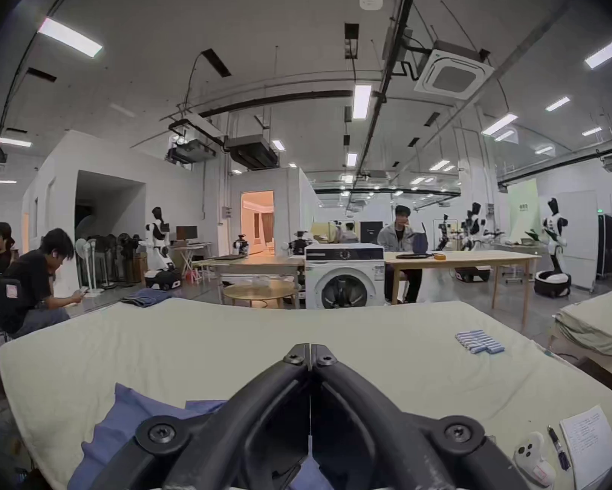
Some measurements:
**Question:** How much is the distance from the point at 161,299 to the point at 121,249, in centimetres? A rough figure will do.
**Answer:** roughly 424 centimetres

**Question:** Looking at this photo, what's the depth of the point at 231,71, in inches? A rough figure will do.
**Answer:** roughly 166 inches

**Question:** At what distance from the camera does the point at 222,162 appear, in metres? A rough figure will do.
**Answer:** roughly 6.15 metres

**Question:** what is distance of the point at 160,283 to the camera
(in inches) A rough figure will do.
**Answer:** roughly 128 inches

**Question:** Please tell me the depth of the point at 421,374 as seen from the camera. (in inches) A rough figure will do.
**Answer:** roughly 18 inches

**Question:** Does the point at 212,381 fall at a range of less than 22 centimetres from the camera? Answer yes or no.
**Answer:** no

